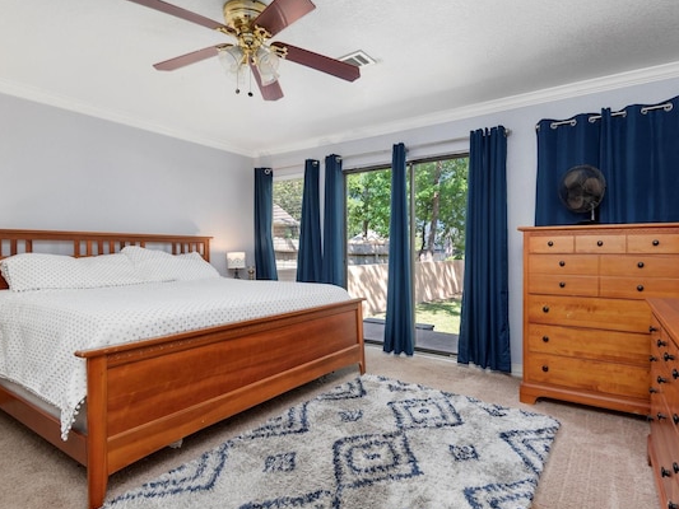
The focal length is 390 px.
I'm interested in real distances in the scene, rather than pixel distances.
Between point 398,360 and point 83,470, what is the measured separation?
264cm

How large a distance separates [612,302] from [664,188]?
3.39 feet

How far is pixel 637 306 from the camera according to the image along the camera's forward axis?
2.34 metres

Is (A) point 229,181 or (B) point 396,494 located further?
(A) point 229,181

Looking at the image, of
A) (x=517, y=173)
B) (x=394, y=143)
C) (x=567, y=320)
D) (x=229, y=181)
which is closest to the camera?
(x=567, y=320)

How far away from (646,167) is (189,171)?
4.52 metres

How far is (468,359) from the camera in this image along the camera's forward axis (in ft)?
12.0

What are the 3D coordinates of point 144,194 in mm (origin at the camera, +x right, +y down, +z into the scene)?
(-2073, -651, 4292)

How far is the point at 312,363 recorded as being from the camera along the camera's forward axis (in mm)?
2974

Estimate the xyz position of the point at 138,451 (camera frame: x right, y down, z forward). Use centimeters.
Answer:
(-96, 94, 195)

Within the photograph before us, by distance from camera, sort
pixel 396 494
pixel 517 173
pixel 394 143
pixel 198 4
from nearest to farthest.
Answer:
pixel 396 494 → pixel 198 4 → pixel 517 173 → pixel 394 143

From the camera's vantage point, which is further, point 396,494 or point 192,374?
point 192,374

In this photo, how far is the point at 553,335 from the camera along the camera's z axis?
264 cm

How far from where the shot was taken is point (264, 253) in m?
5.31

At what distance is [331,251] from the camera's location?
4627 millimetres

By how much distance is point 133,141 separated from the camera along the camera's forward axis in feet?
13.7

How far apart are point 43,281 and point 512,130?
4.01m

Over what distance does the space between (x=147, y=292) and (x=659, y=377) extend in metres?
3.07

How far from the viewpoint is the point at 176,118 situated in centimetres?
416

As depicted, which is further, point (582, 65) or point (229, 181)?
point (229, 181)

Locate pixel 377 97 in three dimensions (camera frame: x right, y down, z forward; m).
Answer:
(0.35, -1.42, 3.47)

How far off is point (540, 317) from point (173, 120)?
3982 millimetres

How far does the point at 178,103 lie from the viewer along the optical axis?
3.71m
